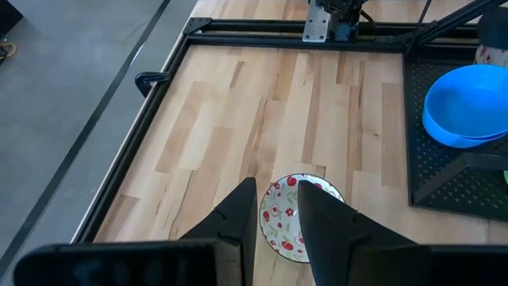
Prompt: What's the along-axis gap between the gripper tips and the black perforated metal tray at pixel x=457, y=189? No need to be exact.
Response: approximately 10 inches

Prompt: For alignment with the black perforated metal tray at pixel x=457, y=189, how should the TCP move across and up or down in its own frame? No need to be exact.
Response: right 12 inches, down 5 inches

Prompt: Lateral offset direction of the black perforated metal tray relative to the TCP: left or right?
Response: right

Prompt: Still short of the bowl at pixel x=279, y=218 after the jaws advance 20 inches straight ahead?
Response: nope

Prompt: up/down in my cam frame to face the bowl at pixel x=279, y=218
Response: down

